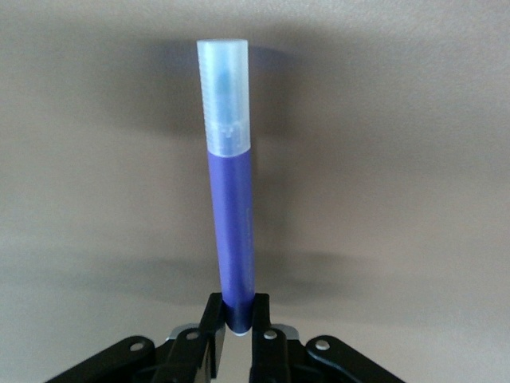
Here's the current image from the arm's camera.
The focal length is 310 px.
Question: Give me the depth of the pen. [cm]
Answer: 8 cm

